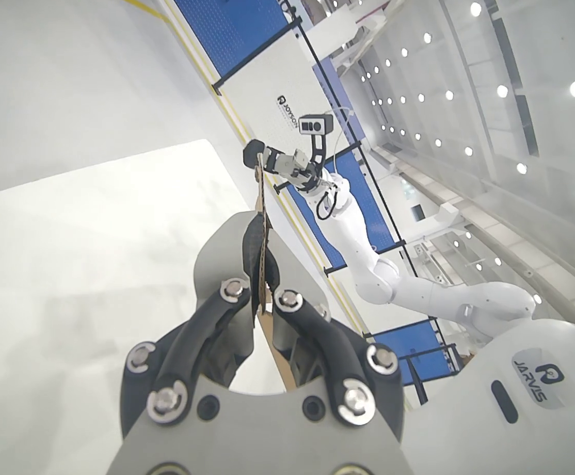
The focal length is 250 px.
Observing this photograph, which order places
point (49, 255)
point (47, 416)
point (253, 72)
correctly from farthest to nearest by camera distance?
point (253, 72) → point (49, 255) → point (47, 416)

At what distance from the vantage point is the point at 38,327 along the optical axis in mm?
207

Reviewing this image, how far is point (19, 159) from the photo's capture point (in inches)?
29.19

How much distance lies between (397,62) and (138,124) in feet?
21.809

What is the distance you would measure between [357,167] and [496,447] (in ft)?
9.993

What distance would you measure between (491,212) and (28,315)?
21.427 feet

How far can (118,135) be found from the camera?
1.222 m

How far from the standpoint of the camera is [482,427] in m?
0.393

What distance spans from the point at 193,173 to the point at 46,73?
3.672 ft

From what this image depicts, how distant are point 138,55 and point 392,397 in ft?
7.923

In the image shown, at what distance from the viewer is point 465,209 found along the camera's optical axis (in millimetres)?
5537

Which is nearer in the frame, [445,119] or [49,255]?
[49,255]

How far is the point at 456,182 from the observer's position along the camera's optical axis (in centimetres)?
591.4

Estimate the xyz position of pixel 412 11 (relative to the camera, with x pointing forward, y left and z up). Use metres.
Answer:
(4.619, -2.435, 4.361)

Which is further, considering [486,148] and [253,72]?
[486,148]

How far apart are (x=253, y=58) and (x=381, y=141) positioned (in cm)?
553.1

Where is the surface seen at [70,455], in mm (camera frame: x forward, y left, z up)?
(190, 196, -200)

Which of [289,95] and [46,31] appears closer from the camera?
[46,31]

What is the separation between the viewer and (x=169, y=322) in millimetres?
356

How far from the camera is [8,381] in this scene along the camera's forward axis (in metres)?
0.171

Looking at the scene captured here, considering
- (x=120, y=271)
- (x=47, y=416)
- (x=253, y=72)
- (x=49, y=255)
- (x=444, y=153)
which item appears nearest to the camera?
(x=47, y=416)

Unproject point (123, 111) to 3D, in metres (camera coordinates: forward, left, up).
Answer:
(1.318, 0.954, 0.735)

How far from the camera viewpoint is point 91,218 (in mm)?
299
